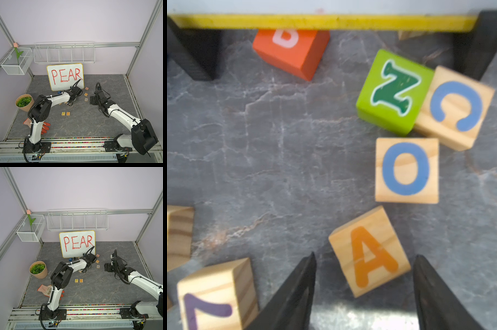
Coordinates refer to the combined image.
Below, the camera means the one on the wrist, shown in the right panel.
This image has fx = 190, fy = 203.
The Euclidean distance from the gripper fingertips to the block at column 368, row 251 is 0.012 metres.
